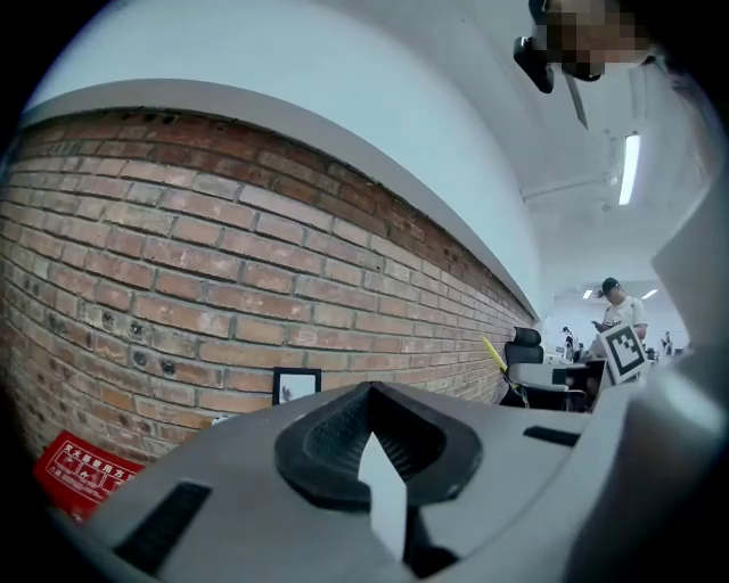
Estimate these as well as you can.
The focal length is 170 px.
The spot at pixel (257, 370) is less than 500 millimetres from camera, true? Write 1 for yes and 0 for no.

1

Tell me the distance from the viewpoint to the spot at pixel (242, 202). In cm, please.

31.2 centimetres.

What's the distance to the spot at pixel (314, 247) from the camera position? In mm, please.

406 millimetres.

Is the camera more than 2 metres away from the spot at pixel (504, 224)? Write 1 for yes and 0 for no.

0

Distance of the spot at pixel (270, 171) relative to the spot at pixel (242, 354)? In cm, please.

43.8 centimetres.

